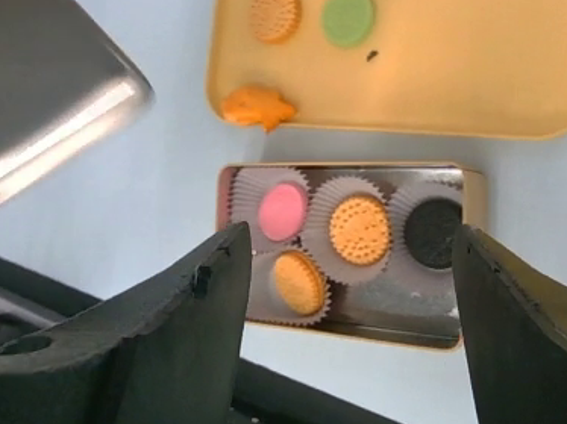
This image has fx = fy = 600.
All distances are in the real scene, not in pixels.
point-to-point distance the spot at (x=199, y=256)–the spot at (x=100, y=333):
3.9 cm
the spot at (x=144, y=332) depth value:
8.6 cm
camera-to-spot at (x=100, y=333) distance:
8.7 cm
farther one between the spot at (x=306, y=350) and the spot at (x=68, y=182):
The spot at (x=68, y=182)
